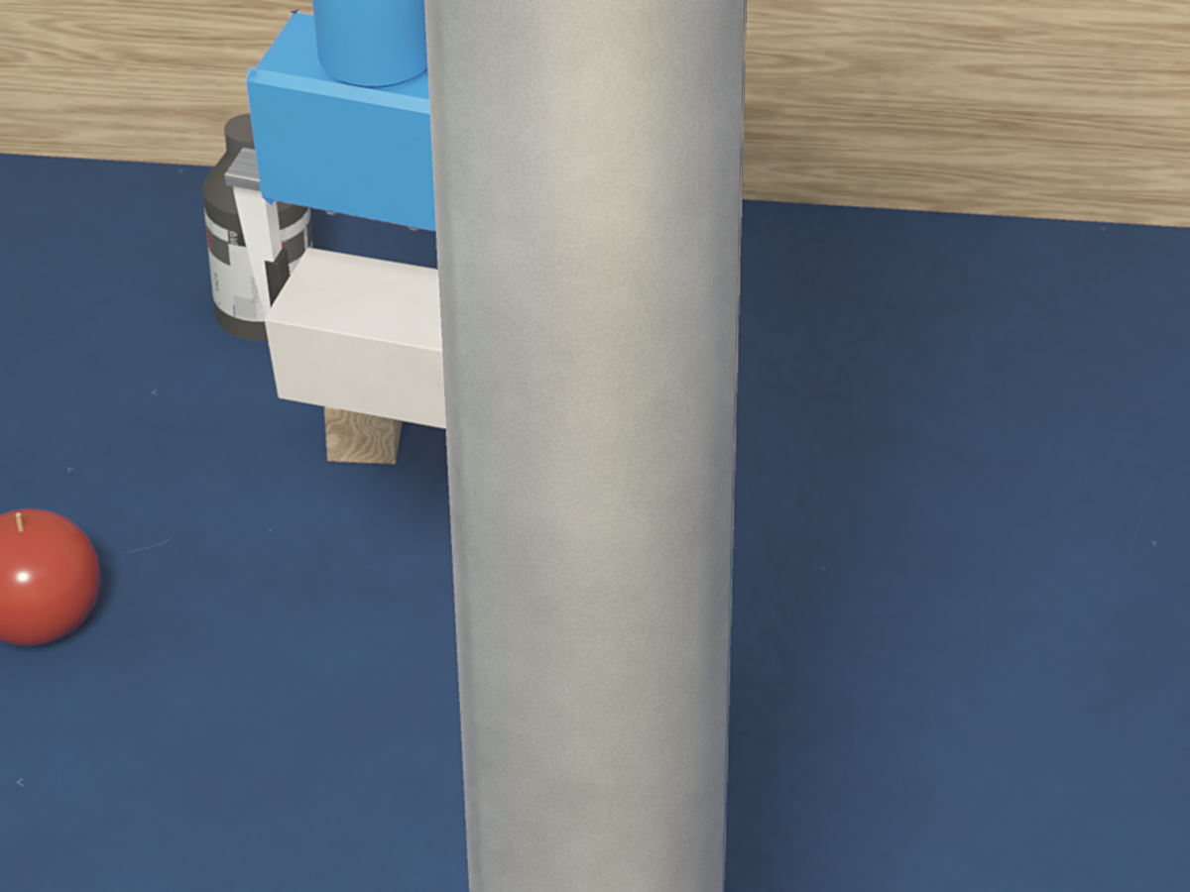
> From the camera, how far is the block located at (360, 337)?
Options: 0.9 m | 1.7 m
0.9 m
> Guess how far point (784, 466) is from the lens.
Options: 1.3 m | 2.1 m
1.3 m
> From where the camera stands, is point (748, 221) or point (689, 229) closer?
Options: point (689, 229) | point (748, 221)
point (689, 229)
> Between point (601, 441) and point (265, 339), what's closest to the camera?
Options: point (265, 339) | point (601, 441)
point (601, 441)
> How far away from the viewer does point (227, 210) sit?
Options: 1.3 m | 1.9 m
1.3 m
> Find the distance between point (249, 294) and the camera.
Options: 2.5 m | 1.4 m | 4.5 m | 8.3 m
1.4 m
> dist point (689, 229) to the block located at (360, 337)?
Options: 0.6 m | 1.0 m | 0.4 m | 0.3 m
0.4 m
